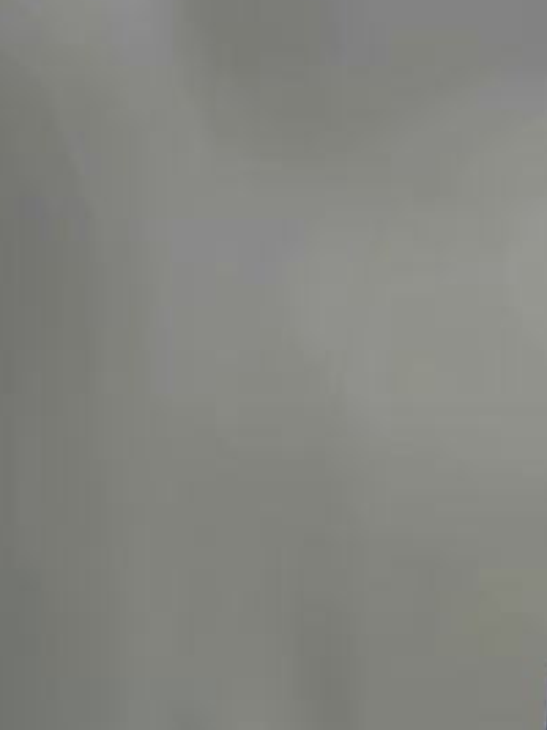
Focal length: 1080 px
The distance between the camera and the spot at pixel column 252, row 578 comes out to 41.2 centimeters.
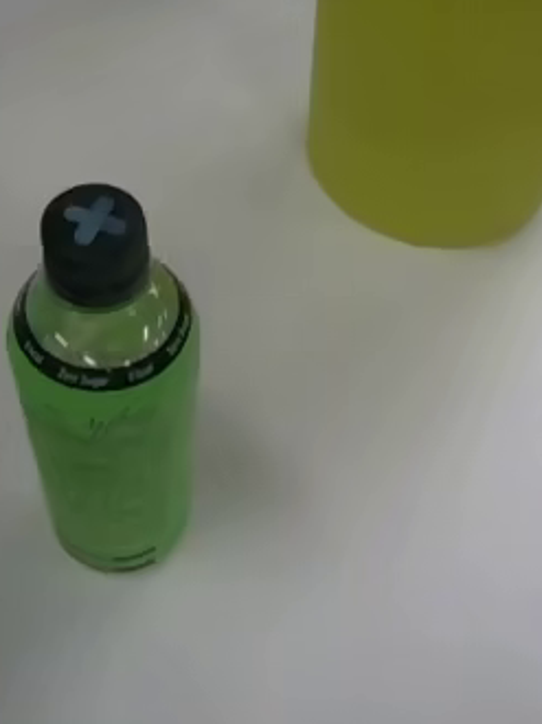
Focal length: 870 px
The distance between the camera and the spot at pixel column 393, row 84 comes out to 43.0 centimeters.
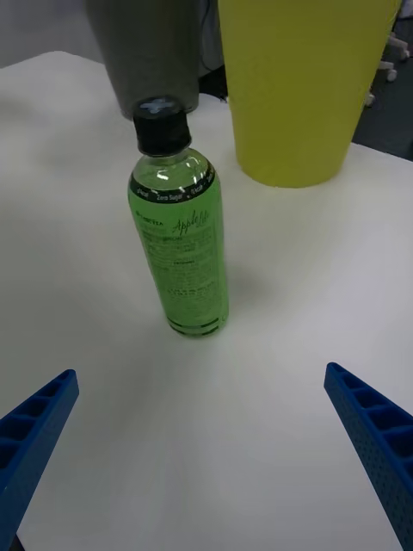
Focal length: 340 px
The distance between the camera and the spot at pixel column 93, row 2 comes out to 49.7 centimeters.
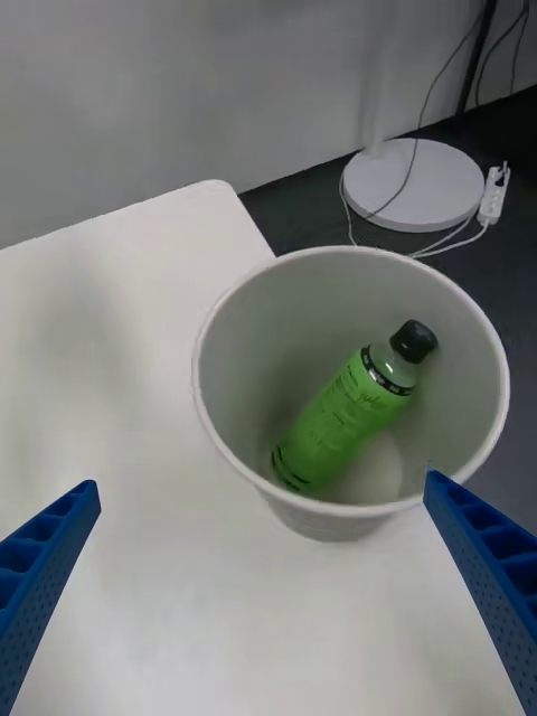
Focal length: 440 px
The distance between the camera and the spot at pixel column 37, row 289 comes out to 68.3 centimeters.
